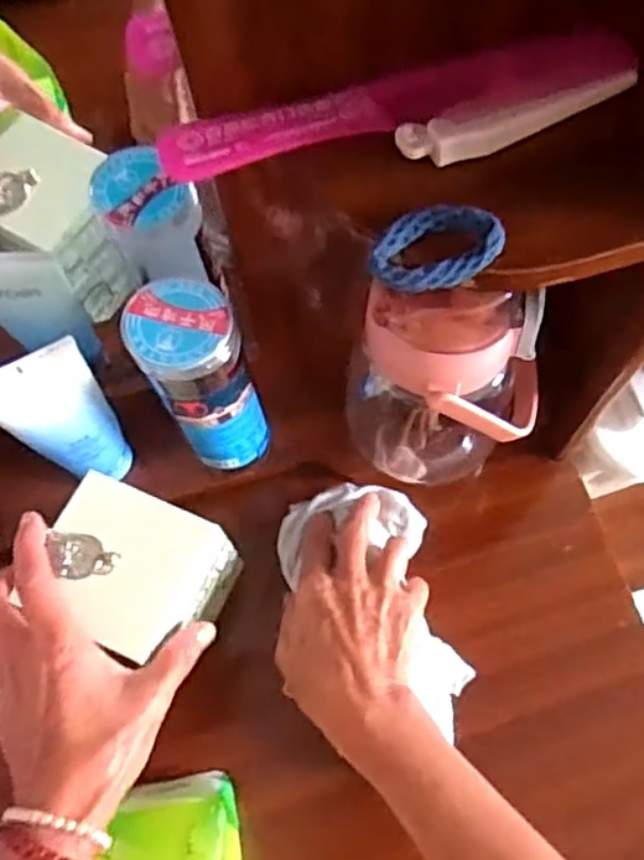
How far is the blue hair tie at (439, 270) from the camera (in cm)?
28.0
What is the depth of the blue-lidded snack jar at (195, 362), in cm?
43.5
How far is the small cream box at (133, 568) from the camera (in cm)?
43.7
